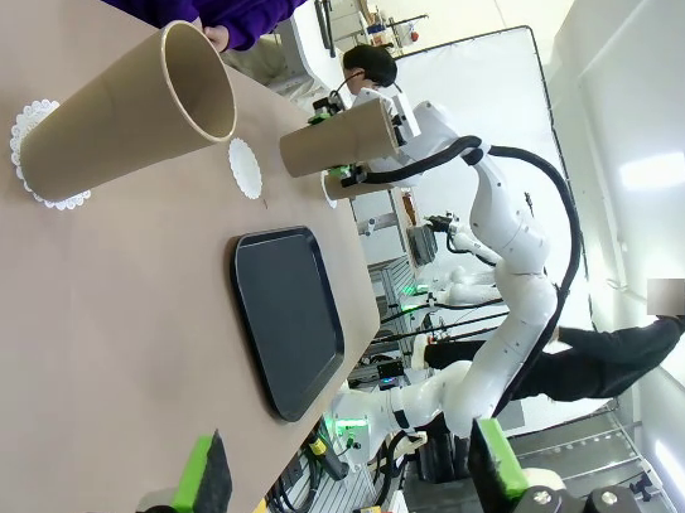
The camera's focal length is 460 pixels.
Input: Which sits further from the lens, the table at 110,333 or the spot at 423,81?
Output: The spot at 423,81.
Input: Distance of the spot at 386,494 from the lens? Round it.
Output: Approximately 120 cm.
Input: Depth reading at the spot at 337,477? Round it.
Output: Approximately 94 cm.
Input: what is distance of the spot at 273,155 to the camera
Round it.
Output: Approximately 80 cm.
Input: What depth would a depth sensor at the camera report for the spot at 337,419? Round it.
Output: Approximately 104 cm.
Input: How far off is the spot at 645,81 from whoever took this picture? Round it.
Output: Approximately 257 cm.
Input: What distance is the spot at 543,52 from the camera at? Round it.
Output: Approximately 374 cm.
